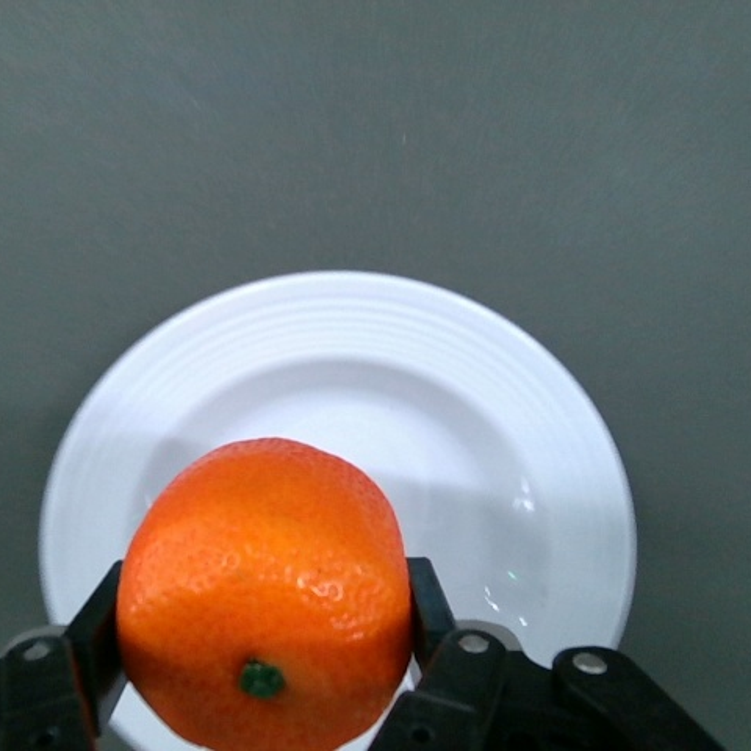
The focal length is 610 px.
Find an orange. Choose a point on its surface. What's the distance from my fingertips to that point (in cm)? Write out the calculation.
Where the fingertips would meet: at (274, 611), depth ~ 16.4 cm
Orange: at (263, 595), depth ~ 11.6 cm
Ahead = object depth - fingertip depth = 11.6 - 16.4 = -4.8 cm
Right of the fingertips ~ 0.1 cm
Down from the fingertips ~ -2.1 cm
Distance = sqrt(ahead**2 + right**2 + down**2) = sqrt((-4.8)**2 + 0.1**2 + (-2.1)**2) = 5.2 cm
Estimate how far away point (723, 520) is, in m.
0.258
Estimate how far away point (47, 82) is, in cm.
23.2
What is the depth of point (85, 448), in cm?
22.2
